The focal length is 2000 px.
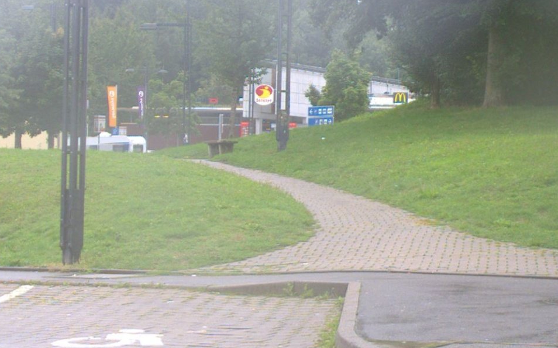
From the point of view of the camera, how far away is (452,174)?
33.0 m

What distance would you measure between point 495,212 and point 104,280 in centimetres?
794

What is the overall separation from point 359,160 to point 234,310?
21796mm

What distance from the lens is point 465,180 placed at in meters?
31.6

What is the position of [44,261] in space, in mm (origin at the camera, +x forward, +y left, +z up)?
(23602, 2773, -1031)

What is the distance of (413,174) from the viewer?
34665mm

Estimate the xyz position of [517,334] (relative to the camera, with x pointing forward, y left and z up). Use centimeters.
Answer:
(1467, -175, -117)

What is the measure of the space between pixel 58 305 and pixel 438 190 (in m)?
12.2

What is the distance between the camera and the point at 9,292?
20271 millimetres

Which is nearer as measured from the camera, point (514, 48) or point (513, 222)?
point (513, 222)

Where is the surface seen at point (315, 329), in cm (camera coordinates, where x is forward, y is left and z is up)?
(1649, -30, -127)

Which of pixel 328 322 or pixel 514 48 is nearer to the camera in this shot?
pixel 328 322

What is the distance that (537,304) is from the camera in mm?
17170

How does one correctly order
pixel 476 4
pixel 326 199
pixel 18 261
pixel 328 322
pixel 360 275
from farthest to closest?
pixel 476 4 → pixel 326 199 → pixel 18 261 → pixel 360 275 → pixel 328 322

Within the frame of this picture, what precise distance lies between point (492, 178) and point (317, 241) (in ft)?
22.6

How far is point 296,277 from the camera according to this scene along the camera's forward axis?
20251 millimetres

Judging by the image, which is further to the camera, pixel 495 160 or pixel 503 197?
pixel 495 160

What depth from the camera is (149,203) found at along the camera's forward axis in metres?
26.7

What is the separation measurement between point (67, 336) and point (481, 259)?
6851mm

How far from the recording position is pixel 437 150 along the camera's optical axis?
37.7 m

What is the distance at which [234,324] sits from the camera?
17082mm

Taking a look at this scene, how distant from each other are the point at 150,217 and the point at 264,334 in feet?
32.8

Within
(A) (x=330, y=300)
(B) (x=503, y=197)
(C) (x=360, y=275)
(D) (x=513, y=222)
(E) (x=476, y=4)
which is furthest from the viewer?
(E) (x=476, y=4)
